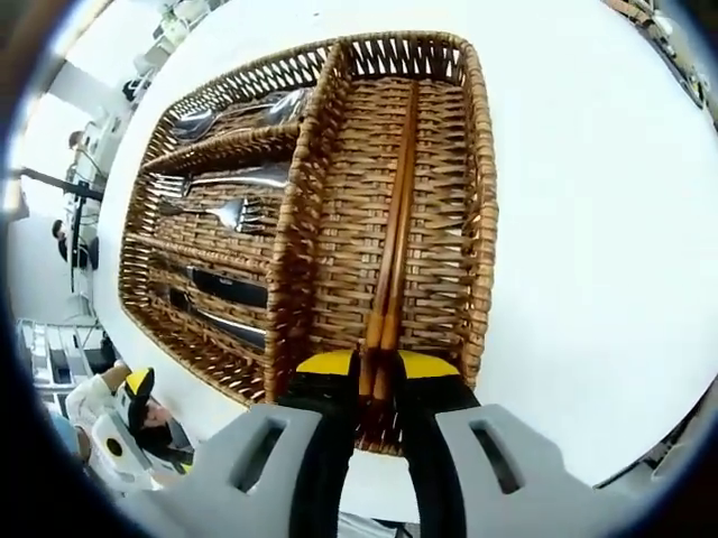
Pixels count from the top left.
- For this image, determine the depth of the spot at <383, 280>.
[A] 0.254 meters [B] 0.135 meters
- B
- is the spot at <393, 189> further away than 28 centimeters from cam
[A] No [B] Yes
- A
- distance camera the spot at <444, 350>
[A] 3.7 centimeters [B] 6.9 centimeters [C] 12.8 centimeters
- C
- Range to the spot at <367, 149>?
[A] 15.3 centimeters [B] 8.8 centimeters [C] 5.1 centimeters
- A
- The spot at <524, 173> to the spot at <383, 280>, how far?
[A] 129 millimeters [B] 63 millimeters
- A
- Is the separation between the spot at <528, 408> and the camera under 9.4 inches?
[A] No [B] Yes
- B
